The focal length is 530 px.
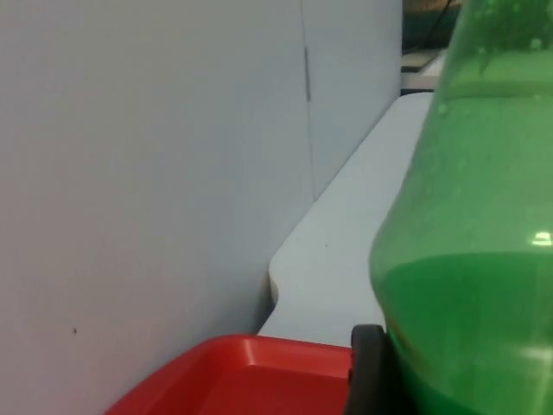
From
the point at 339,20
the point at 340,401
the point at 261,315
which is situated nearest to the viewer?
the point at 340,401

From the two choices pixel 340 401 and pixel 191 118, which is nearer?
pixel 340 401

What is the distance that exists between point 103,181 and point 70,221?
24mm

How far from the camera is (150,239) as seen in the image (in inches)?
10.55

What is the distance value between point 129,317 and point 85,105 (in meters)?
0.103

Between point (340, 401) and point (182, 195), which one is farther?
point (182, 195)

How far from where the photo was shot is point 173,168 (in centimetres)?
27.9

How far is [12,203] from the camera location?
0.629ft

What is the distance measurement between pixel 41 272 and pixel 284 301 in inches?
6.94

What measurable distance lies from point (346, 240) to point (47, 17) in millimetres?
274

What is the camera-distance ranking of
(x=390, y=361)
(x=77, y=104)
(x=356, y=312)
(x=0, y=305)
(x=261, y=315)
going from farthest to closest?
(x=261, y=315)
(x=356, y=312)
(x=77, y=104)
(x=0, y=305)
(x=390, y=361)

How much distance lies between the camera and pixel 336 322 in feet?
1.071

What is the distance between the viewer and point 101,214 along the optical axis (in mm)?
234

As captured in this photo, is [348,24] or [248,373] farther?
[348,24]

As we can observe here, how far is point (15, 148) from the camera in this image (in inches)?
7.47

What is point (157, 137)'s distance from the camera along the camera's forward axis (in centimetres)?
26.4

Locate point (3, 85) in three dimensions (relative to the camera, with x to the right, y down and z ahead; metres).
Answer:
(-0.094, -0.045, 0.183)

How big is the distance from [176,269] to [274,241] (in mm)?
127

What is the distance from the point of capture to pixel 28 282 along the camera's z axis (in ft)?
0.661

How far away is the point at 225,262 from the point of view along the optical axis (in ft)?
1.120

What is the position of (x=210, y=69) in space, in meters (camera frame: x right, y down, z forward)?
(-0.039, -0.084, 0.302)

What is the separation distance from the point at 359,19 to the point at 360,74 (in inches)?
2.23

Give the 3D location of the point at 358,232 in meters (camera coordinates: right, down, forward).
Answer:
(0.063, 0.012, 0.426)
